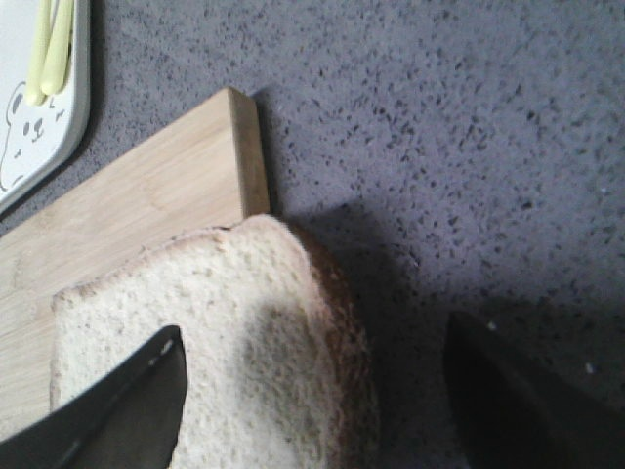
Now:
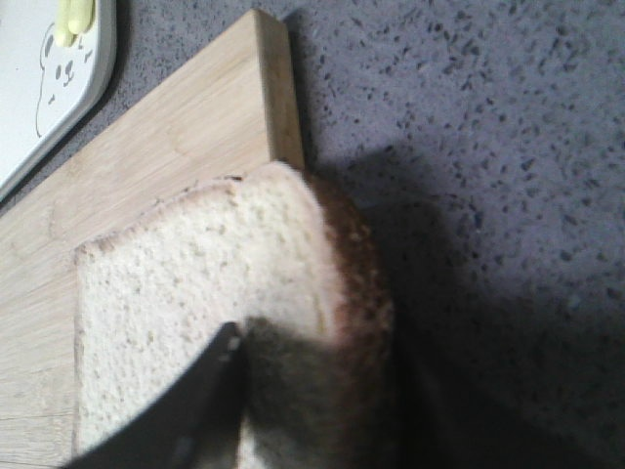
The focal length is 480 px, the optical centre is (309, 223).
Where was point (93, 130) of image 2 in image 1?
[62, 184]
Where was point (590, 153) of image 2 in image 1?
[498, 213]
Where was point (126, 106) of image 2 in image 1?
[98, 163]
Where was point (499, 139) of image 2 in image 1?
[431, 200]
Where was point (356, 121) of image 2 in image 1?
[316, 183]
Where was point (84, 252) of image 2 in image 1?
[63, 298]
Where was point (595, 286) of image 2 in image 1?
[506, 315]
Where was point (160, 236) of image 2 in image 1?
[145, 281]
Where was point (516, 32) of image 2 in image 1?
[441, 119]
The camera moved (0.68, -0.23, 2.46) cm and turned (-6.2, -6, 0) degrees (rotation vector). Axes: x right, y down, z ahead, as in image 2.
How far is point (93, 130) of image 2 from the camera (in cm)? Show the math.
Match in image 1: (62, 184)
Lens distortion: small
With the camera's turn undone = (62, 184) rotated by (6.2, 6, 0) degrees = (120, 134)
Shift in x = 120 - 93 = 27 px
Pixels from centre = 120 - 309 = -189 px
Depth = (focal length × move right - pixels from centre × move ahead) / shift = (480 × 0.68 - (-189) × 2.46) / 27 = (326.4 - (-464.94)) / 27 = 791.34 / 27 = 29.3 cm
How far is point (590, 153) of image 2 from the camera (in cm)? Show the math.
Match in image 1: (498, 213)
Lens distortion: small
With the camera's turn undone = (498, 213) rotated by (6.2, 6, 0) degrees = (561, 159)
Shift in x = 561 - 590 = -29 px
Pixels from centre = 561 - 309 = 252 px
Depth = (focal length × move right - pixels from centre × move ahead) / shift = (480 × 0.68 - 252 × 2.46) / (-29) = (326.4 - 619.92) / (-29) = -293.52 / (-29) = 10.1 cm
